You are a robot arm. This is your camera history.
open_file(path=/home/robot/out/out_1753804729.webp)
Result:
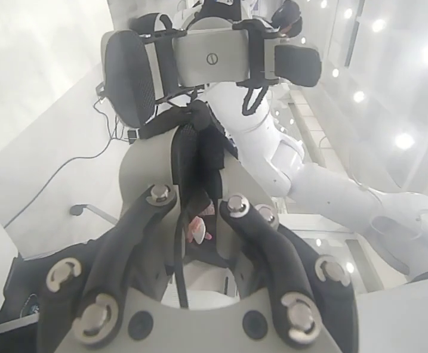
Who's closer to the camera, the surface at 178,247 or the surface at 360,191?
the surface at 178,247
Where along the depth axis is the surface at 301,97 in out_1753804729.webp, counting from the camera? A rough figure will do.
264 inches
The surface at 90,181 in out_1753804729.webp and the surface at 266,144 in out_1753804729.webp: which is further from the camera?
the surface at 90,181 in out_1753804729.webp
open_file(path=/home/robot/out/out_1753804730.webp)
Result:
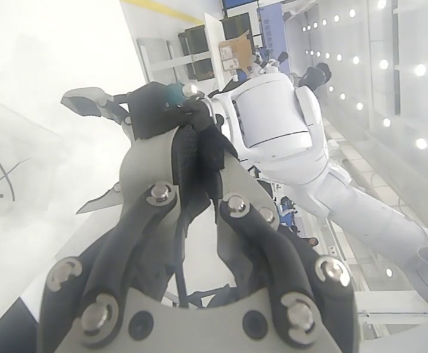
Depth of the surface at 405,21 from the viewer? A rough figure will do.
187 inches
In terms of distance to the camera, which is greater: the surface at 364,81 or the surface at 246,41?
the surface at 364,81
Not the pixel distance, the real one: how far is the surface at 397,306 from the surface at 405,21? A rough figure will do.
196 inches
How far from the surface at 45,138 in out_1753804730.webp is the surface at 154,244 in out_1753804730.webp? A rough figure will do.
13 inches
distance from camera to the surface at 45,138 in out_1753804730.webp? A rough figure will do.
14 inches
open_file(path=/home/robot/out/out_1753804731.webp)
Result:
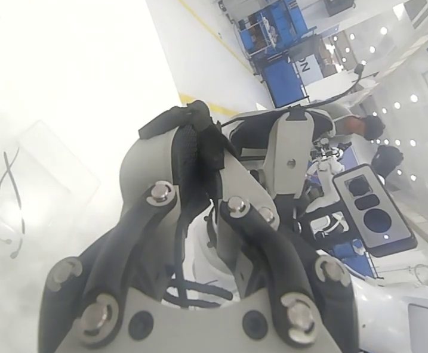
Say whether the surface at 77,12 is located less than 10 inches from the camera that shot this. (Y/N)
N
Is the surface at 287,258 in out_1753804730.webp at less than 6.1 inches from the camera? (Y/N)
Y
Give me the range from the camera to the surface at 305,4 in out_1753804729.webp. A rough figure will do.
224 inches
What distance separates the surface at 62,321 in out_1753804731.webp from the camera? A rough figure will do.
3 inches
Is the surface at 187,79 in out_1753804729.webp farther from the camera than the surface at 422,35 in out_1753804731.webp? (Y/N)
N
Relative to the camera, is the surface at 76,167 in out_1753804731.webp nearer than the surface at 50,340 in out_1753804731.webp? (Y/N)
N
